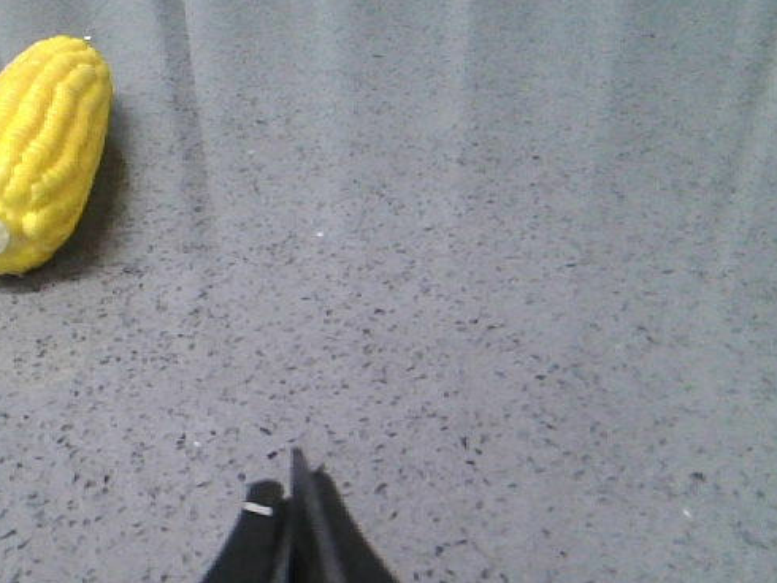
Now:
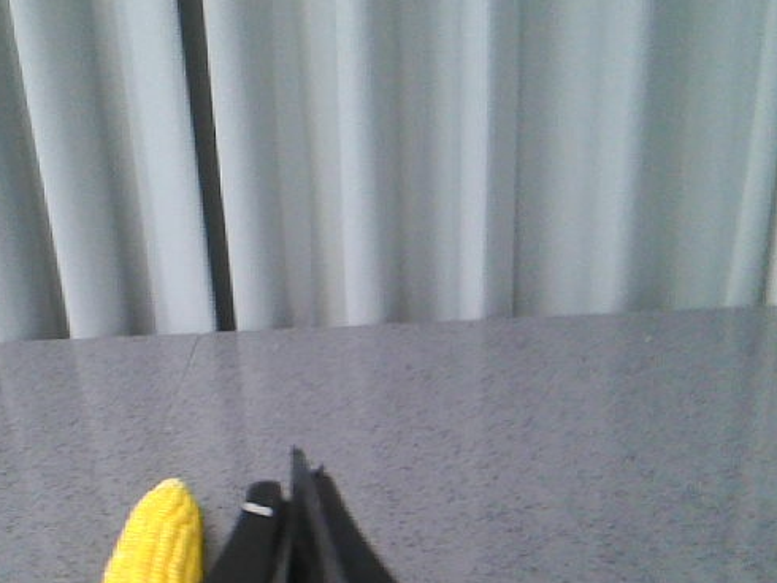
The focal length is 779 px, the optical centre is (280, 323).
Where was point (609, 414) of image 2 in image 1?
[626, 6]
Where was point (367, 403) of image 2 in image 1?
[331, 11]
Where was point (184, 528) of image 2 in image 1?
[84, 66]
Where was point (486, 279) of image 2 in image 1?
out of view
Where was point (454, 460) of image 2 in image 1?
[435, 47]
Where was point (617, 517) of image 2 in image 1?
[634, 79]
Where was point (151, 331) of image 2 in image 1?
out of view
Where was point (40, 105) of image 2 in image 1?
out of view
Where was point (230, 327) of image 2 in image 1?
out of view
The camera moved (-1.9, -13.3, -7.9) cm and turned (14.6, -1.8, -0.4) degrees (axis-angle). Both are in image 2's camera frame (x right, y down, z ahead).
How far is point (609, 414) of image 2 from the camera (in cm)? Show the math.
Match in image 1: (626, 6)
Lens distortion: small
Without the rotation = (626, 6) rotated by (-14.6, 1.8, 0.4) degrees = (633, 219)
Shift in y = 219 - 414 = -195 px
Pixels from centre = 219 - 323 = -104 px
Depth = (focal length * move down - pixels from centre * move ahead) / shift = (779 * (-13.3) - (-104) * (-7.9)) / (-195) = (-10360.7 - 821.6) / (-195) = -11182.3 / (-195) = 57.3 cm
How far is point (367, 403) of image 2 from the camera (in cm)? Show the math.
Match in image 1: (331, 11)
Lens distortion: small
Without the rotation = (331, 11) rotated by (-14.6, 1.8, 0.4) degrees = (353, 224)
Shift in y = 224 - 403 = -179 px
Pixels from centre = 224 - 323 = -99 px
Depth = (focal length * move down - pixels from centre * move ahead) / shift = (779 * (-13.3) - (-99) * (-7.9)) / (-179) = (-10360.7 - 782.1) / (-179) = -11142.8 / (-179) = 62.3 cm
